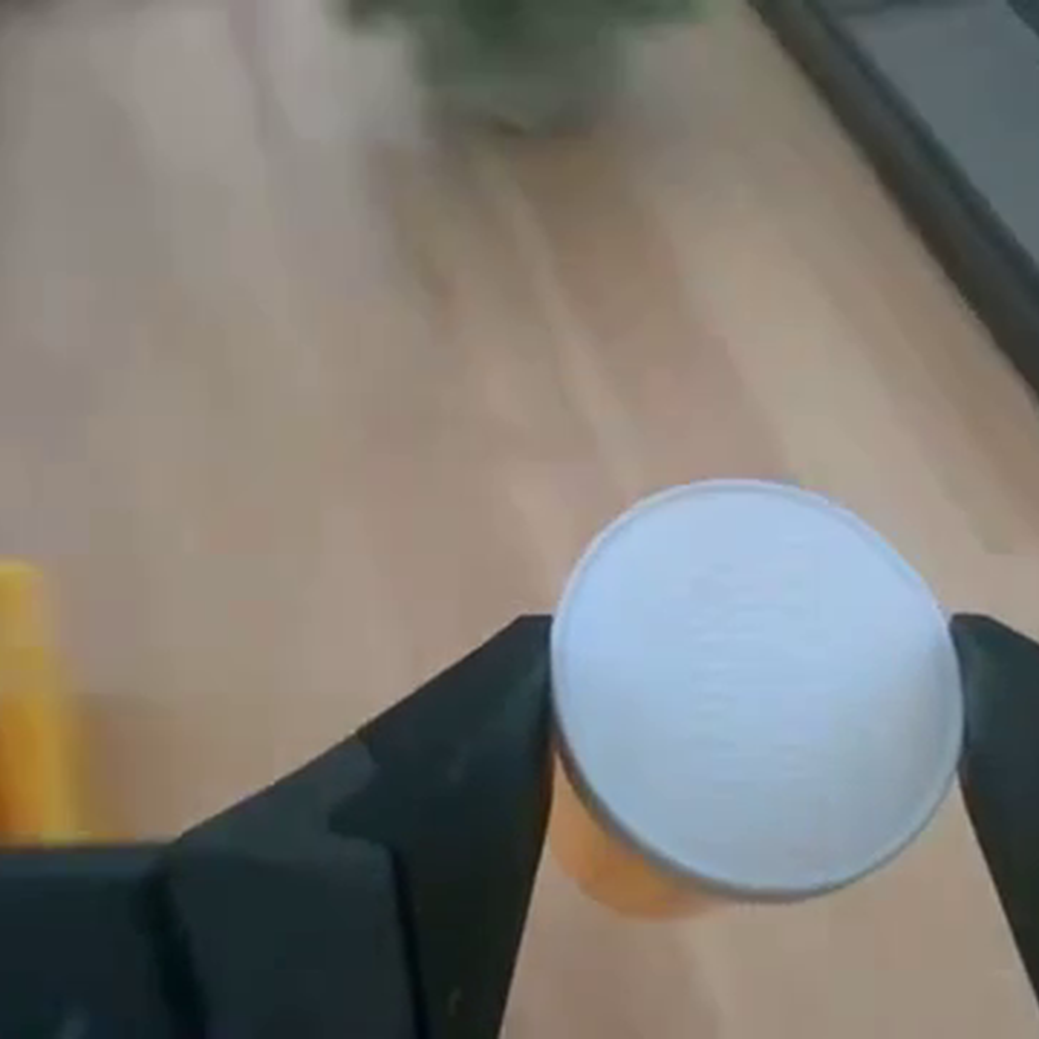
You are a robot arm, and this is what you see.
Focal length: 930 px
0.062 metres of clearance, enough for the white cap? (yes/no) yes
